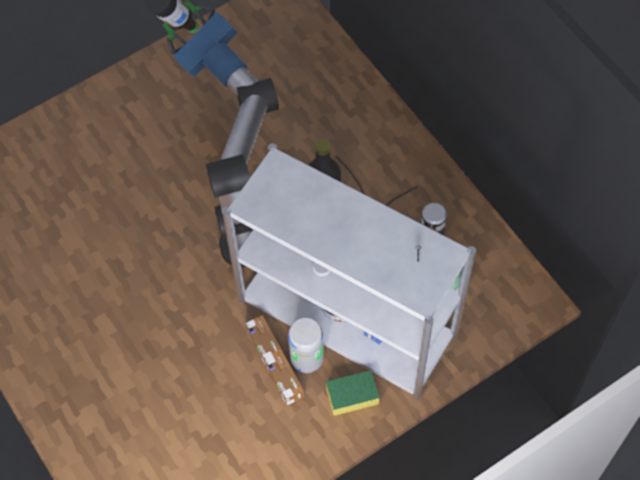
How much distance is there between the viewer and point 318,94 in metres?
3.025

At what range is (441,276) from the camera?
7.697ft

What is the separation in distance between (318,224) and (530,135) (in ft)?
2.144

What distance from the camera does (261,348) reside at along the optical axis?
8.829 ft

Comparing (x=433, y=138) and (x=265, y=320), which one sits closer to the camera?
(x=265, y=320)

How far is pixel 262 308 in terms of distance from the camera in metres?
2.763

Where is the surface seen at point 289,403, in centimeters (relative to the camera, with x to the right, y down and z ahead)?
(-6.5, 34.7, 267.4)

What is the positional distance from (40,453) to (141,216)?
1.920ft

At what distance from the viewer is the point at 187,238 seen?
9.370 ft

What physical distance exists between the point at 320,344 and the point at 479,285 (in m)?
0.417

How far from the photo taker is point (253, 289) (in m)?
2.779

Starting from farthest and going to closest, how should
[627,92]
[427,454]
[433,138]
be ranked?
1. [427,454]
2. [433,138]
3. [627,92]

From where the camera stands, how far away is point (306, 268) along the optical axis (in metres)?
2.579

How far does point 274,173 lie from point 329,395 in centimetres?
50.6

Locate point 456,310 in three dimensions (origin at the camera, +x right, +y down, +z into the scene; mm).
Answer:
(282, 146, 2607)

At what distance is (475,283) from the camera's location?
2.794m

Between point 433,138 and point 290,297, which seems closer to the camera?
point 290,297
